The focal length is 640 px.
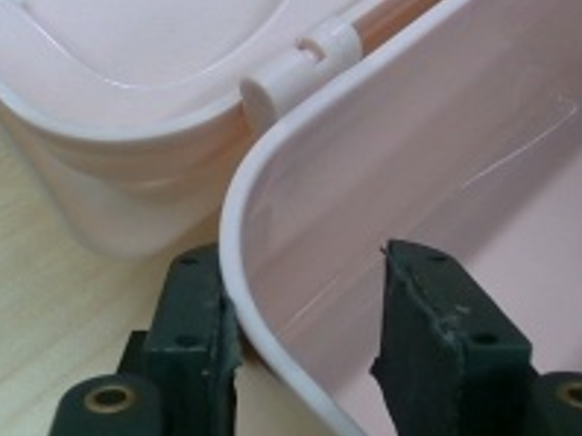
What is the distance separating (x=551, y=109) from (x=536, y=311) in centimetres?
8.6

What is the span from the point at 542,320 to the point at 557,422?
0.570 ft

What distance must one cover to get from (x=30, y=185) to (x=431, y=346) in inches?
7.44

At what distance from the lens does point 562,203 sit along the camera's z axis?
9.81 inches

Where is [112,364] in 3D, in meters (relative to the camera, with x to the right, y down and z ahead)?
(-0.058, 0.048, 0.202)

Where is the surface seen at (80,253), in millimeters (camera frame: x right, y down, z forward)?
(-74, 12, 219)

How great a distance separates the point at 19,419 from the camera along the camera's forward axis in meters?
0.19

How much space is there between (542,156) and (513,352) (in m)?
0.20

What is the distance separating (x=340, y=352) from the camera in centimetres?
20.9

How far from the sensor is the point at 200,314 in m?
0.08

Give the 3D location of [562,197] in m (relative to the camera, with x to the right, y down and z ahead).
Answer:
(0.104, -0.008, 0.251)

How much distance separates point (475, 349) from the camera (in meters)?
0.07

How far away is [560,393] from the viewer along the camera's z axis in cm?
6.9

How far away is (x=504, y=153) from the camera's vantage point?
0.831 ft

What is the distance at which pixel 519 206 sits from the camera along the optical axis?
0.25 m

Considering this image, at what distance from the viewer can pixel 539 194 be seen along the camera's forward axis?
9.83 inches
